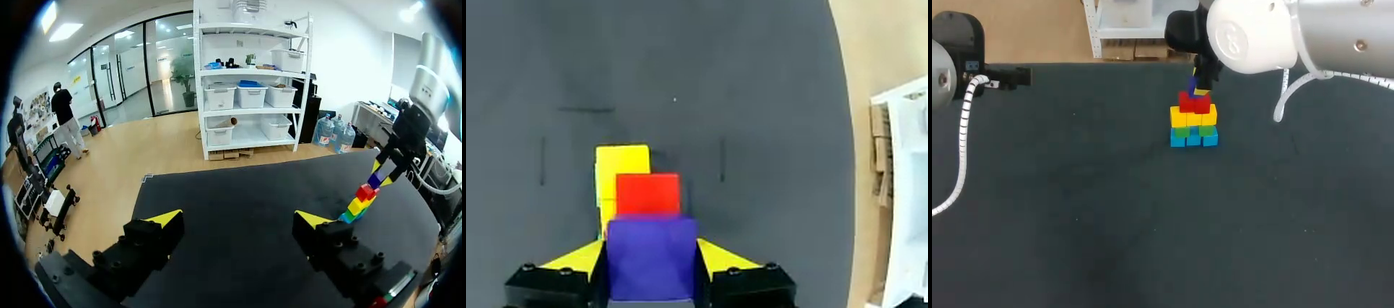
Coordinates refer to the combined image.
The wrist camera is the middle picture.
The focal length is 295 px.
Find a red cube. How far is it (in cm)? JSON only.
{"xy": [648, 193], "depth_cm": 13.3}
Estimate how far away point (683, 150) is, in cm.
26.3
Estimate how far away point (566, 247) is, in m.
0.230
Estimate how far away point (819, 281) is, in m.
0.268
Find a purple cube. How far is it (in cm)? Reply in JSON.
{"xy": [649, 248], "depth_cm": 10.4}
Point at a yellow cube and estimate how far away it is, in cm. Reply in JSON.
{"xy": [622, 166], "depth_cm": 16.5}
